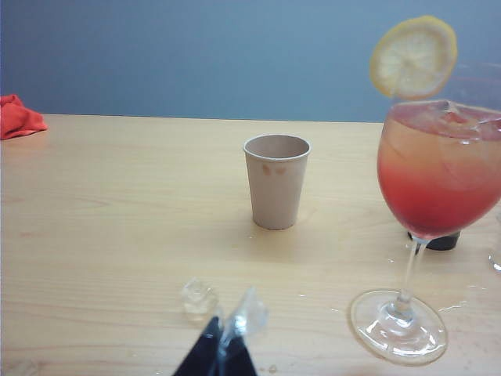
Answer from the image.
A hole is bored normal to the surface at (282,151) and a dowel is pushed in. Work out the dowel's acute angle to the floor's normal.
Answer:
76 deg
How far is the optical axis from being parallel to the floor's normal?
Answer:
62 deg
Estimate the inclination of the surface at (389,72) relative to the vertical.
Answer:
2 deg
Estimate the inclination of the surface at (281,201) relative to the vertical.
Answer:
7 deg
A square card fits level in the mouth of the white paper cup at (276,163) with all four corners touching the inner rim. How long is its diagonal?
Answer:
69 millimeters
